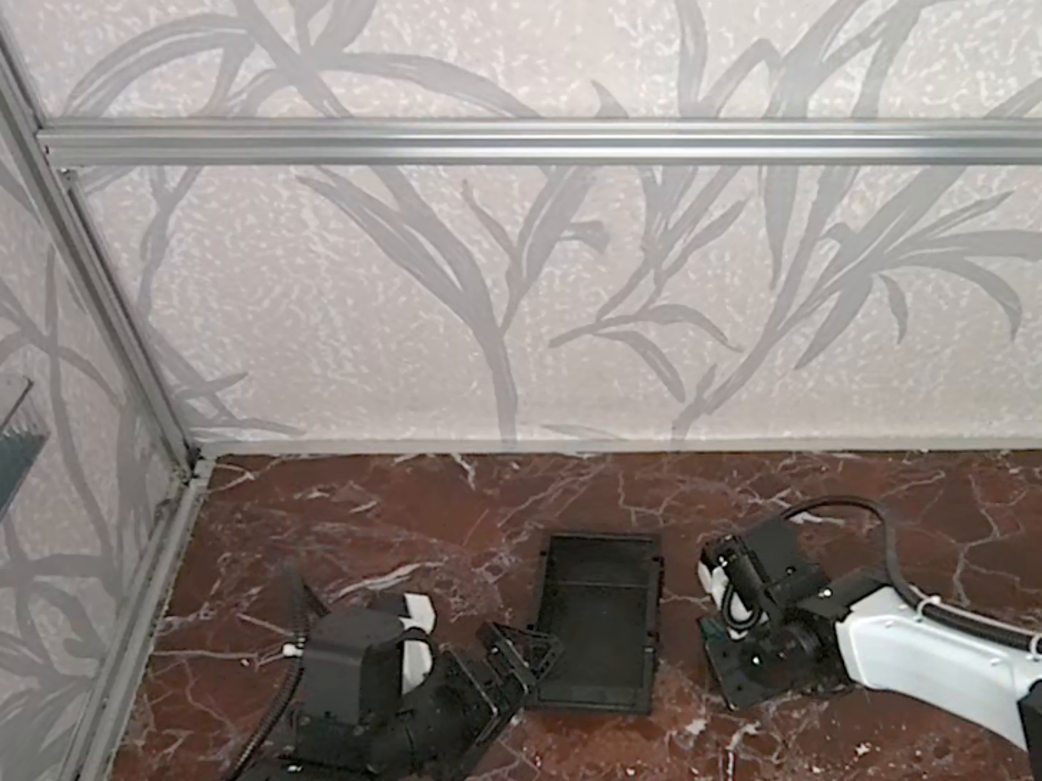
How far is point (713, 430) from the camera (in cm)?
126.7
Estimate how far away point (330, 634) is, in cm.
68.7
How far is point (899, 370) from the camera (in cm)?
120.5
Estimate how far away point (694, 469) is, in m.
1.219
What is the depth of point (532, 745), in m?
0.991
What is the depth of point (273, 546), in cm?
115.1
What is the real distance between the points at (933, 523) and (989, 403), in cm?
18.1
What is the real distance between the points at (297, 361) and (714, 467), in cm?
48.7
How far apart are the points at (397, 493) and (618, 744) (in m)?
0.412
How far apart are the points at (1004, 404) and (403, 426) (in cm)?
71.5
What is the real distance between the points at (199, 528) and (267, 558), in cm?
9.1
